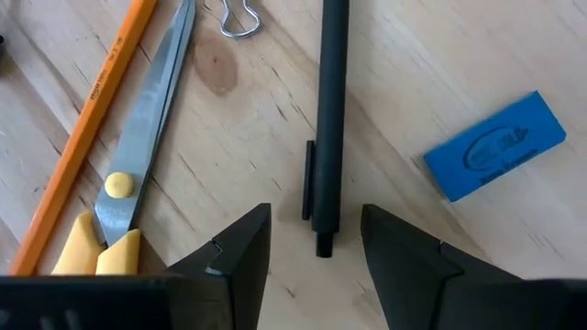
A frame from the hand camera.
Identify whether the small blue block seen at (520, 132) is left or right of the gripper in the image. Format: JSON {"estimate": "right"}
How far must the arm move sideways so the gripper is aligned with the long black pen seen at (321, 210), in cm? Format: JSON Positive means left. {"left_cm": 0.1}
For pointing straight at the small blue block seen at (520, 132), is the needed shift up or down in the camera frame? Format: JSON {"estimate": "up"}
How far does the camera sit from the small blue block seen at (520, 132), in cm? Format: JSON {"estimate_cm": 10.2}
